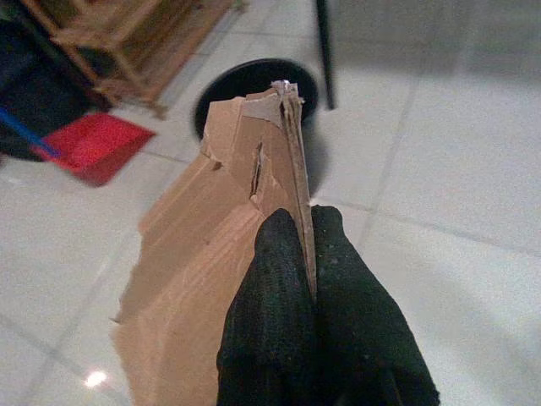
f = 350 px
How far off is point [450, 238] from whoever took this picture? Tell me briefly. Roughly 67.6 cm from the viewpoint.
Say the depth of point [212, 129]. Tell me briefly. 21.5 cm or so.
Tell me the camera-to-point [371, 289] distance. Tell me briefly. Approximately 6.3 cm.
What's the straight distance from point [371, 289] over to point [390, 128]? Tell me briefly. Roughly 83.8 cm.
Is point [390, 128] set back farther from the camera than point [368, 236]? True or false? true
